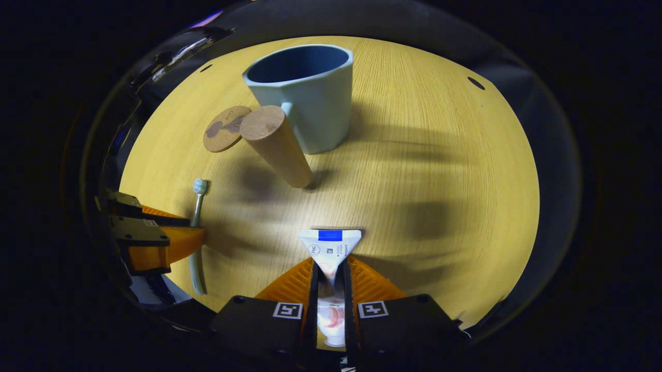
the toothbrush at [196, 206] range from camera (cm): 14.4
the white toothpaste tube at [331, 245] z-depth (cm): 11.7
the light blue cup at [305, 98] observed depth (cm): 7.4
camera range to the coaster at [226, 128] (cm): 16.2
